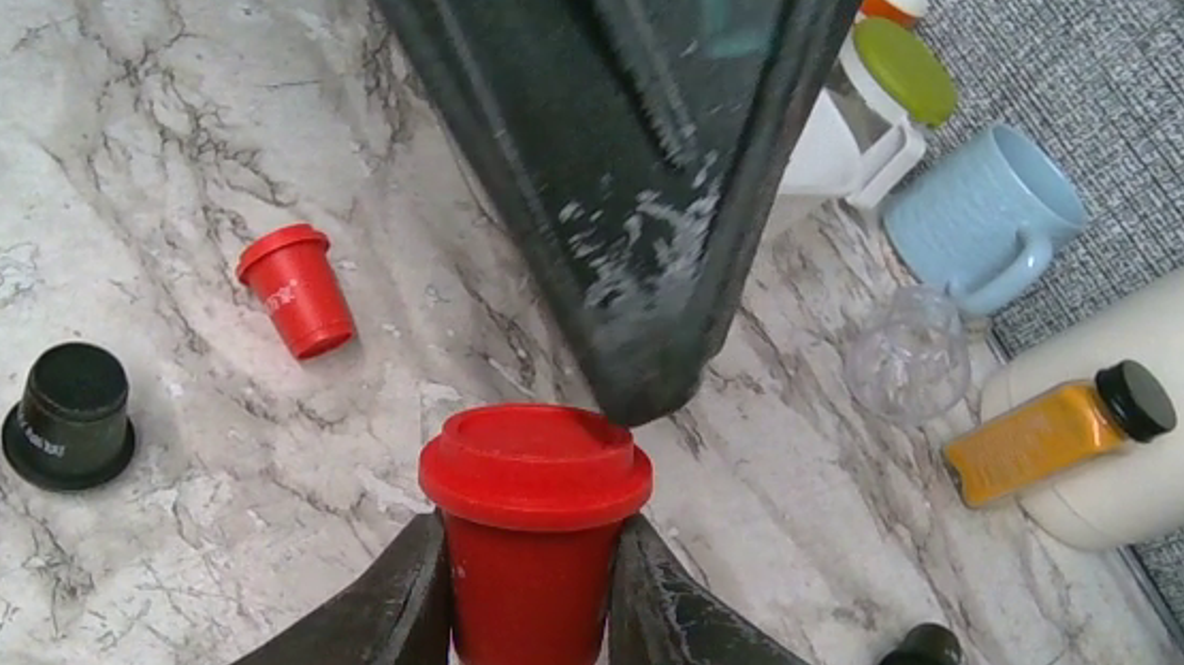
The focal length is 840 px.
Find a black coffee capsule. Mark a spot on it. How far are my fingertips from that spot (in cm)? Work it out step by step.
Where the fingertips would meet: pixel (512, 539), depth ~ 14.9 cm
Black coffee capsule: pixel (67, 438), depth ~ 23.5 cm
Forward = object depth - fingertip depth = 23.5 - 14.9 = 8.6 cm
Right of the fingertips ~ -12.9 cm
Down from the fingertips ~ -1.8 cm
Straight-line distance = sqrt(forward**2 + right**2 + down**2) = sqrt(8.6**2 + (-12.9)**2 + (-1.8)**2) = 15.6 cm
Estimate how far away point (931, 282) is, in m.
0.56
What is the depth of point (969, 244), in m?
0.53
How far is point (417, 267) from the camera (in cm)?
36.7
